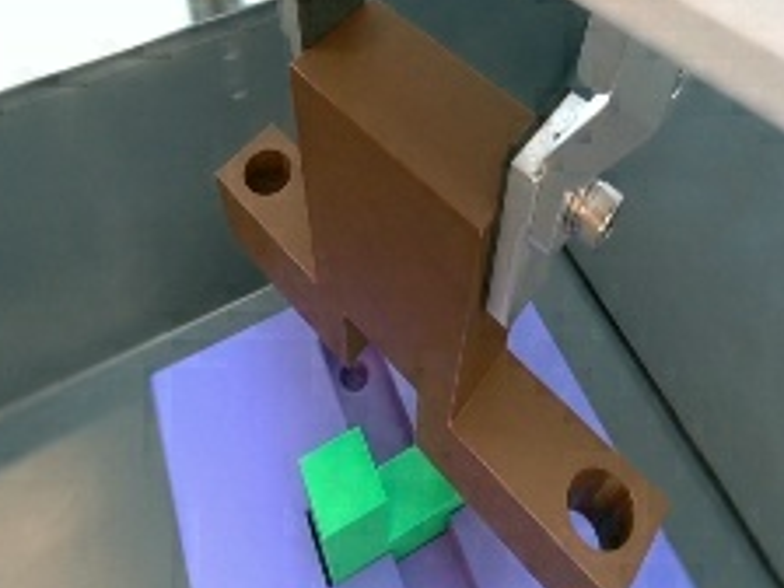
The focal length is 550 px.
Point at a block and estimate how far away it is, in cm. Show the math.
Position in the image: (348, 495)
Endpoints: (312, 514), (386, 496)
Size in pixels = √((386 − 312)² + (514 − 496)²) = 76 px
True size ≈ 3.2 cm
Depth = focal length × true size ÷ size in pixels = 550 × 3.2 ÷ 76 = 23.2 cm
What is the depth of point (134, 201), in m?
0.348
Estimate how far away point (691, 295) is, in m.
0.363
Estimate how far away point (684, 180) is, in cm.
37.1
